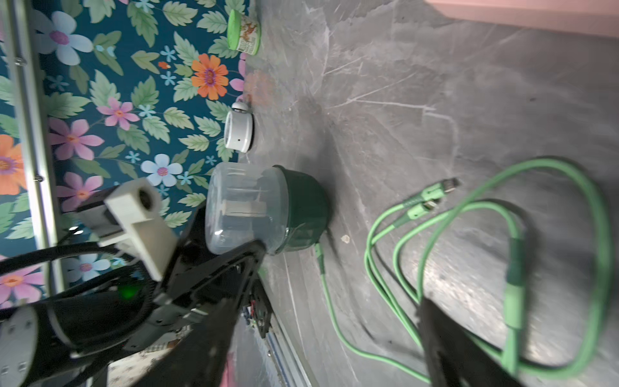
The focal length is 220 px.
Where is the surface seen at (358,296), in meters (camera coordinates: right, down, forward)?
(0.040, 0.101, 0.218)

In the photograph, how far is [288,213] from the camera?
8.56 inches

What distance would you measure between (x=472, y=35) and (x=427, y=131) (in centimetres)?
5.8

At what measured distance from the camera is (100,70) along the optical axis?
1.558 ft

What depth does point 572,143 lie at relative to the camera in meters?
0.10

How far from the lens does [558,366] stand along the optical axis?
0.10 meters

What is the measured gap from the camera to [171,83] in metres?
0.55

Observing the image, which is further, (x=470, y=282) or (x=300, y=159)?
(x=300, y=159)

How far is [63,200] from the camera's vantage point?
1.646 feet

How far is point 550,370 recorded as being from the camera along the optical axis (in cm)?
10.8

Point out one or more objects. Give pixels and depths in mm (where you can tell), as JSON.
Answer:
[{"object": "green cable", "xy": [513, 302]}, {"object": "cordless meat grinder", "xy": [255, 207], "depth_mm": 207}]

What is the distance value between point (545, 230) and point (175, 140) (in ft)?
2.34

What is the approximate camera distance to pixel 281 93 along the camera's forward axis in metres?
0.38

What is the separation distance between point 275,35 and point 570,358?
49.1 cm

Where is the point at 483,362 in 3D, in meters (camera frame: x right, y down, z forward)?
(0.048, 0.047, 0.063)

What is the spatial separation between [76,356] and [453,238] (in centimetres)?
29.9

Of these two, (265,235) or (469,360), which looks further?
(265,235)

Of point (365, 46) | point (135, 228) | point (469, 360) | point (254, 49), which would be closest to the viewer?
point (469, 360)
